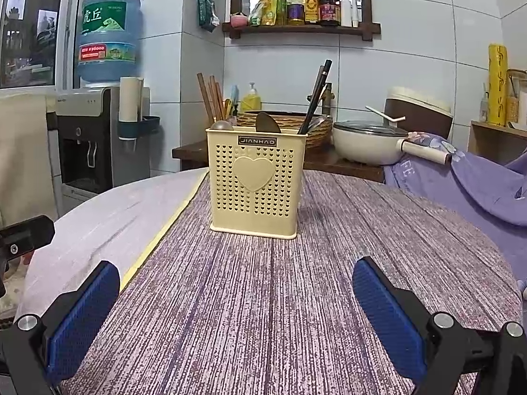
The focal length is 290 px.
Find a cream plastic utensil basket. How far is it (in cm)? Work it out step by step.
Location: (254, 169)
Endpoints: (209, 176), (301, 186)
Size in the image = √((301 − 209)² + (186 − 176)²) = 93 px
True size ≈ 13.2 cm
Distance = focal length × true size ÷ size in the image = 290 × 13.2 ÷ 93 = 41.2 cm
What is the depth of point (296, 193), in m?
0.404
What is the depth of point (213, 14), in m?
1.160
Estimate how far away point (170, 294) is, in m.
0.290
